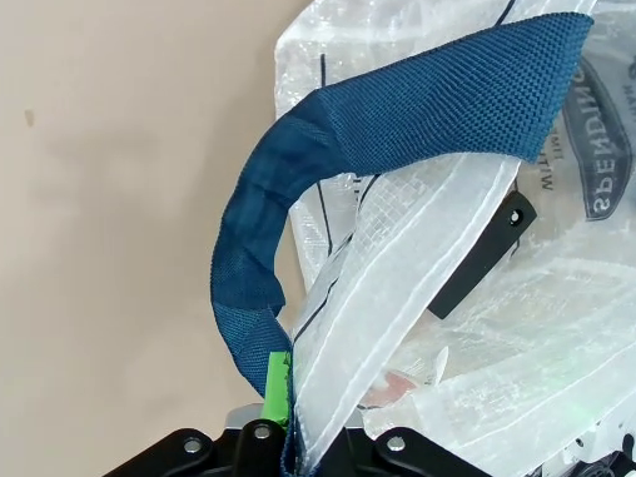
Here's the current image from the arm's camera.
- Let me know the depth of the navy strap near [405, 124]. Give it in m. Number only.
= 0.106
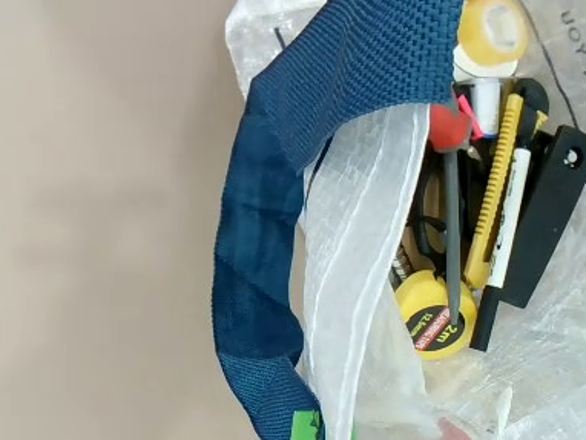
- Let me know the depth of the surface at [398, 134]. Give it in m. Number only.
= 0.104
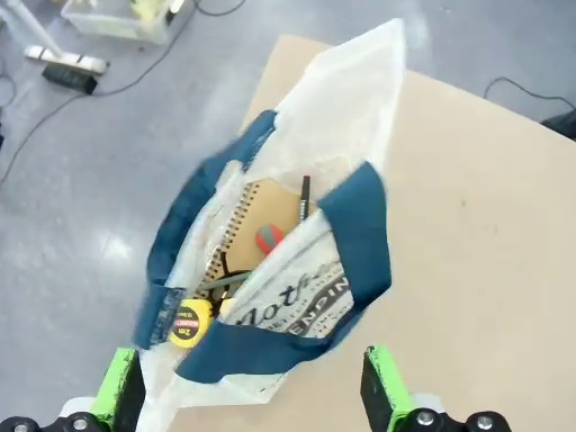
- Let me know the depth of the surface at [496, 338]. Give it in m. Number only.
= 0.503
